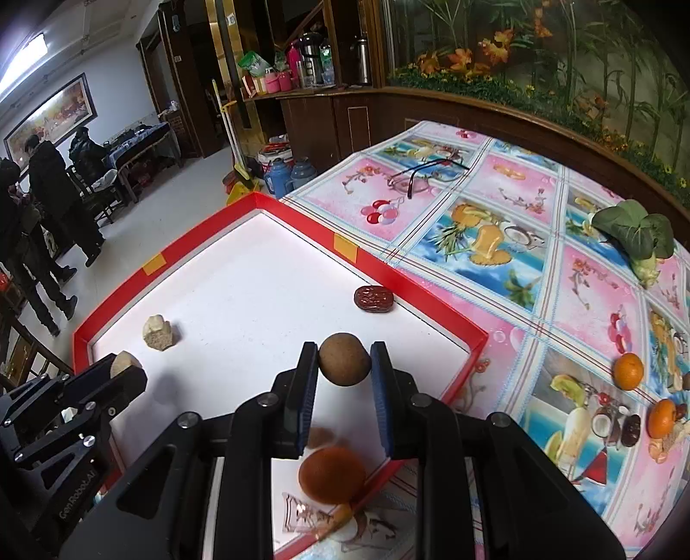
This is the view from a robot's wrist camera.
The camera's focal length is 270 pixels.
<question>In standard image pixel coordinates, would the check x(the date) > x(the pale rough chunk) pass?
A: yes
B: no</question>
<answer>A</answer>
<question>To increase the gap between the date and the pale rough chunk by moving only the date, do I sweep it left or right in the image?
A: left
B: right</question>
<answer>B</answer>
